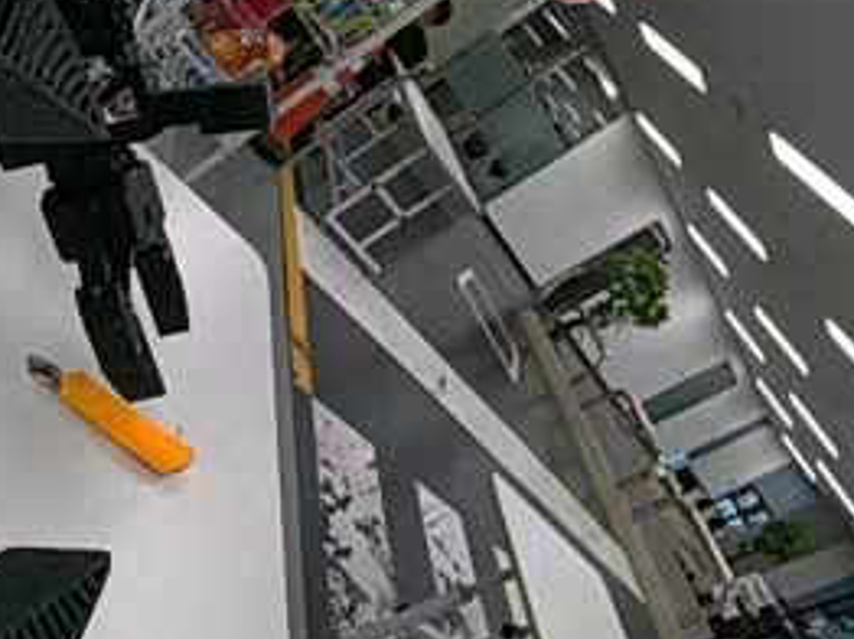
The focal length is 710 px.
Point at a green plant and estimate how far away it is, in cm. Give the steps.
Location: (633, 304)
Endpoints: (629, 252), (629, 321)
Span in pixels = 321 - 252 = 69 px
Actual span ≈ 76.2 cm
Distance from the camera = focal length * actual span / span in pixels = 710 * 76.2 / 69 = 784.1 cm
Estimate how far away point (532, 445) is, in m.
5.353
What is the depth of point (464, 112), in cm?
716.7
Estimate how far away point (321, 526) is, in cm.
220.4
